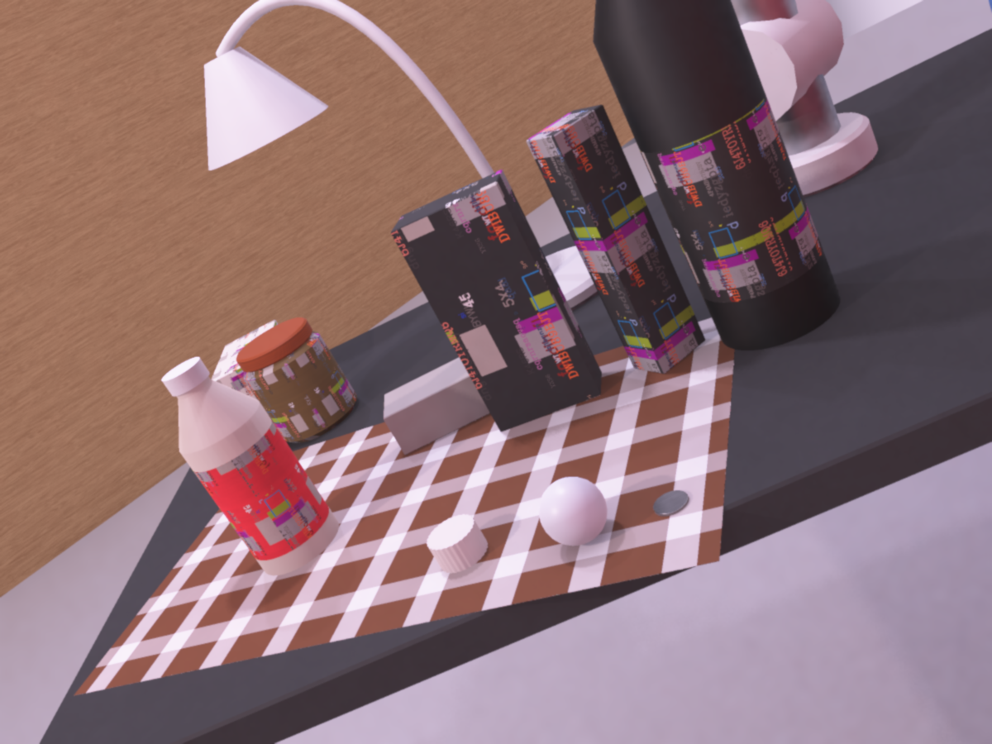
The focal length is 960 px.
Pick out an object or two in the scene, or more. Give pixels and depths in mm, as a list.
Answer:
- box [432,406]: 779 mm
- ball [573,511]: 543 mm

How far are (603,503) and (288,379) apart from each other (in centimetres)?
43.2

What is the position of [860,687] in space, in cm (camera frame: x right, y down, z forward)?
(55.8, 48.3, 147.3)

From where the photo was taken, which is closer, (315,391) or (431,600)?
(431,600)

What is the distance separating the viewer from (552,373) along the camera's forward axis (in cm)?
71.7

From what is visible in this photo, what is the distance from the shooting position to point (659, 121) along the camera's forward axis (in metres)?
0.608

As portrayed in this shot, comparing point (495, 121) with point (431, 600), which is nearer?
point (431, 600)

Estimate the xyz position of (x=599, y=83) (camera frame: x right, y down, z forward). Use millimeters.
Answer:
(547, -1524, 5075)

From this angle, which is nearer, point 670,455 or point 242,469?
point 670,455

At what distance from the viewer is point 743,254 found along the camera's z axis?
63.4 cm

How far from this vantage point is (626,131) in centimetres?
519.8

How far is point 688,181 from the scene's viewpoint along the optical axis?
2.039 ft

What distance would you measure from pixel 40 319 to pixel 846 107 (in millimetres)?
3336

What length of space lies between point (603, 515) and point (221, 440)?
0.279 meters

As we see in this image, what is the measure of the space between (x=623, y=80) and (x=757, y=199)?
115 millimetres

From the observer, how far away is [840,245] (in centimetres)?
75.3

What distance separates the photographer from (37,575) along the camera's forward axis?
362.9 centimetres

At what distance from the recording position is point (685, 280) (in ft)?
2.745
